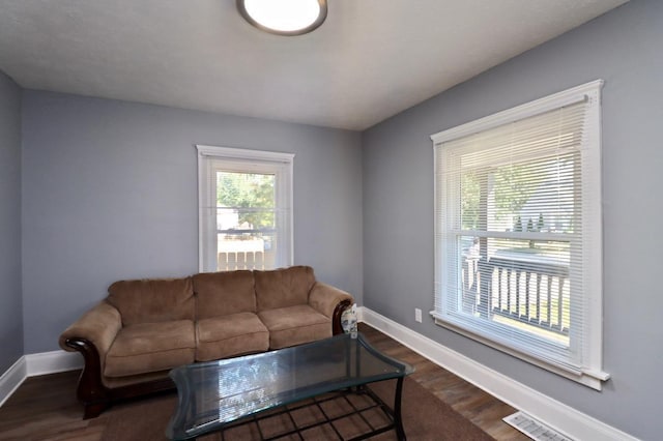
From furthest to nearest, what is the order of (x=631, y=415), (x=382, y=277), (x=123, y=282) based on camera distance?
1. (x=382, y=277)
2. (x=123, y=282)
3. (x=631, y=415)

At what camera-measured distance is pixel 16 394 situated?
241 centimetres

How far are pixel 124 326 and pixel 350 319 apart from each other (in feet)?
6.81

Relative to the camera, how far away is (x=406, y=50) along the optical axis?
2.17 meters

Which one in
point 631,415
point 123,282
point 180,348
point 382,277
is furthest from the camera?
point 382,277

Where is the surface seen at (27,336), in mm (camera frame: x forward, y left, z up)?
(2725, 2730, -1046)

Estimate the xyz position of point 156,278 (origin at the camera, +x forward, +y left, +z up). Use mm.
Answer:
(3014, 1734, -581)

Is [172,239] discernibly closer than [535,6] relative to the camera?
No

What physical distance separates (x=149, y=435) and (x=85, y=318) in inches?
38.8

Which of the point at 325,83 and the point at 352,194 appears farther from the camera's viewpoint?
the point at 352,194

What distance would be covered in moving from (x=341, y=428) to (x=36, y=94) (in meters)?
3.78

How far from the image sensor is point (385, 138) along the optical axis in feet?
12.1

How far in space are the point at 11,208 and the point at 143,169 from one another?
103cm

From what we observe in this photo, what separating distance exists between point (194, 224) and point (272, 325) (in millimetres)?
1453

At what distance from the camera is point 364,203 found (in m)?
4.15

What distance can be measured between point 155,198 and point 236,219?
2.76 feet

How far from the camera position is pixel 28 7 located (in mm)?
1719

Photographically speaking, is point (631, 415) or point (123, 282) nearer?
point (631, 415)

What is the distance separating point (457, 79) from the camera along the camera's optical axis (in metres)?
2.62

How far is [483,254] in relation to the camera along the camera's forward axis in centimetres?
255

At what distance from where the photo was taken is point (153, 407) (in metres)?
2.22

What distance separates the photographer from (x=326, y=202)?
3.97 metres

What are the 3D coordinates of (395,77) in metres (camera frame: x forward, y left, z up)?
(2.58, -0.54, 1.22)
